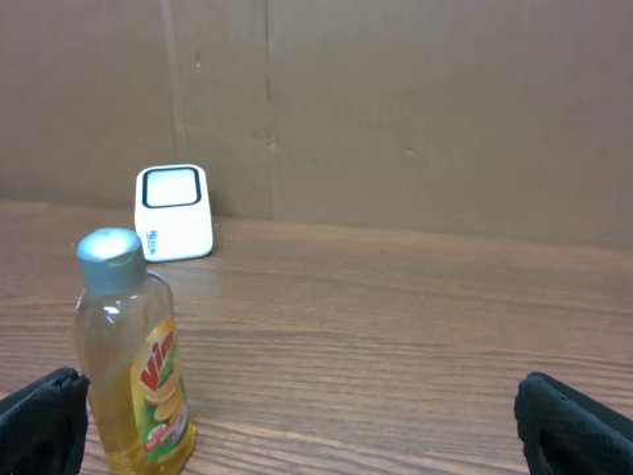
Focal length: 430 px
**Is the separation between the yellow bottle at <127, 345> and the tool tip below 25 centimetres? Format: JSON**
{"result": true}

